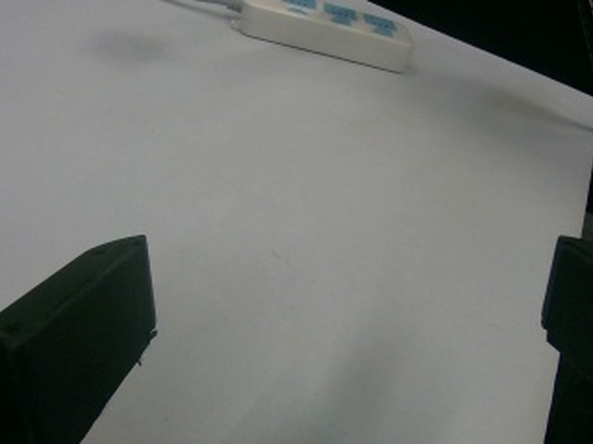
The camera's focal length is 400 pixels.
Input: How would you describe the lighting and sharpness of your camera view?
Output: Dim and slightly soft
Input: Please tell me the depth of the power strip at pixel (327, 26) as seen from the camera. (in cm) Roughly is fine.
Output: 37
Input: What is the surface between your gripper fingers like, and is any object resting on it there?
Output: Plain and pale, with no object there
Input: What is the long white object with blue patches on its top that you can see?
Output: It looks like a power strip with blue-marked outlets.
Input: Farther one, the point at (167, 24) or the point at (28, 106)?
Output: point at (167, 24)
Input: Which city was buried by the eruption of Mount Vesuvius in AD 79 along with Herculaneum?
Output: Pompeii was buried by the eruption of Mount Vesuvius in AD 79.
